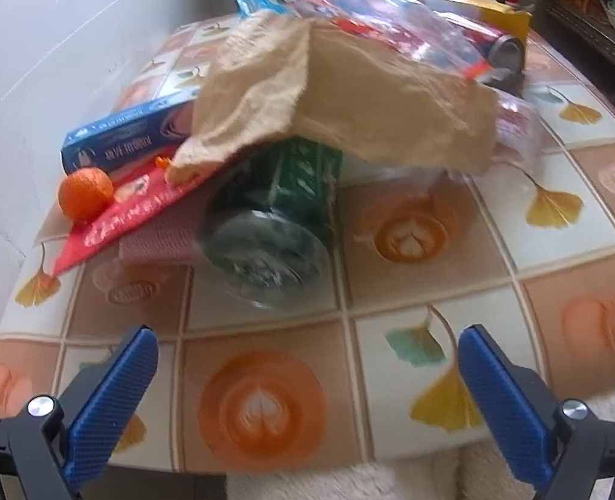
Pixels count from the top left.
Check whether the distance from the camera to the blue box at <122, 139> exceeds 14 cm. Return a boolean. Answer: true
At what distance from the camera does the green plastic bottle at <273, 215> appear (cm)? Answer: ~15.9 cm
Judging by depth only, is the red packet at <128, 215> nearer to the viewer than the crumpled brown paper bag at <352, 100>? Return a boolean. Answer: true
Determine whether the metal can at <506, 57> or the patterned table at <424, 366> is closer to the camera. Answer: the patterned table
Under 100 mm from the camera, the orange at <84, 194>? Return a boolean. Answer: false
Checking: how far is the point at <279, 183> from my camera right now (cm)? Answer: ~17.1 cm
